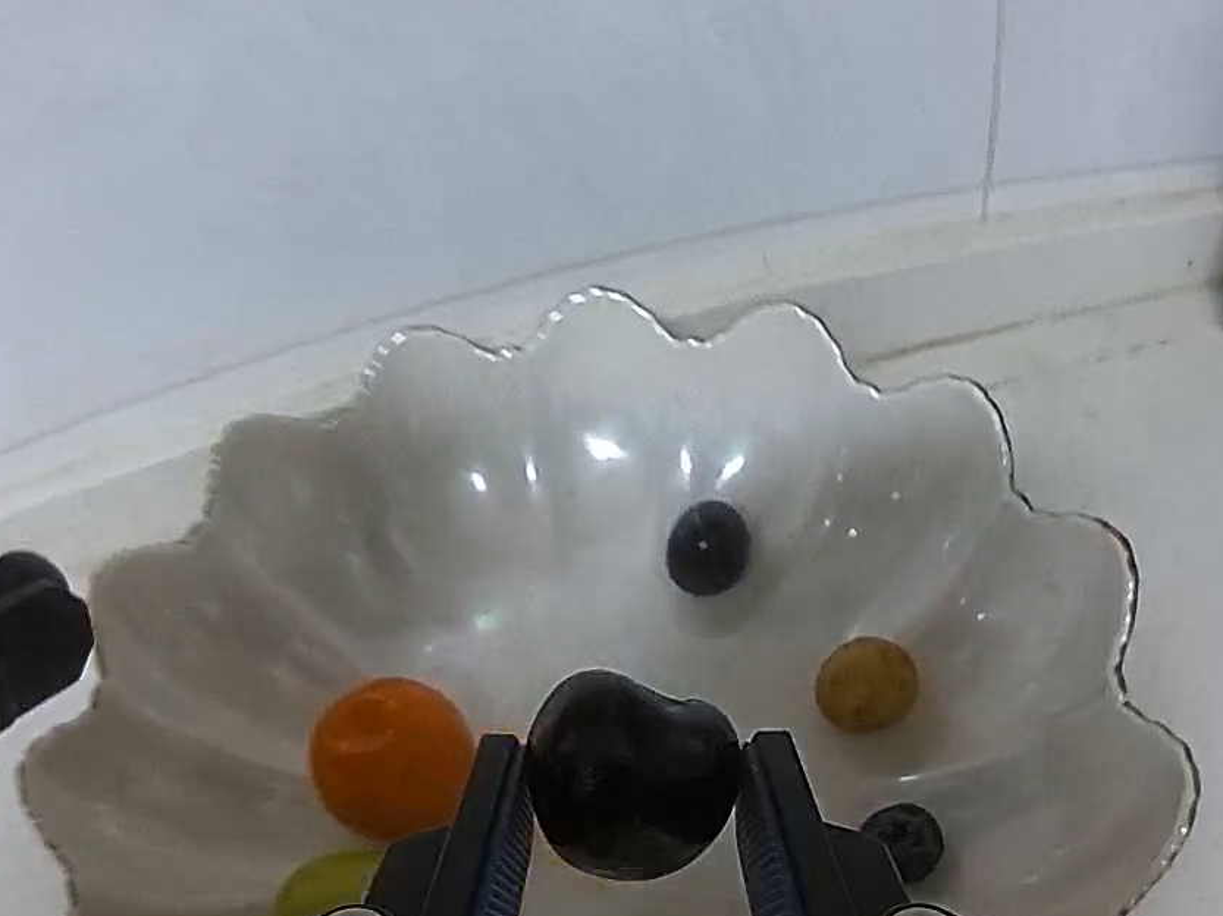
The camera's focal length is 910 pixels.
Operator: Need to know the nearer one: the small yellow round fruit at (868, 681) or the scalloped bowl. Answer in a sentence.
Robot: Of the scalloped bowl and the small yellow round fruit at (868, 681), the one nearer the lens is the small yellow round fruit.
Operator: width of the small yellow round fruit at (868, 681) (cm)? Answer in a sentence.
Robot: The small yellow round fruit at (868, 681) is approximately 2.8 cm in width.
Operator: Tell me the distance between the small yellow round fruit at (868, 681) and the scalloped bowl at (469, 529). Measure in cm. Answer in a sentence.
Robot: In the real scene, the small yellow round fruit at (868, 681) and the scalloped bowl at (469, 529) are separated by 13.7 cm, point to point.
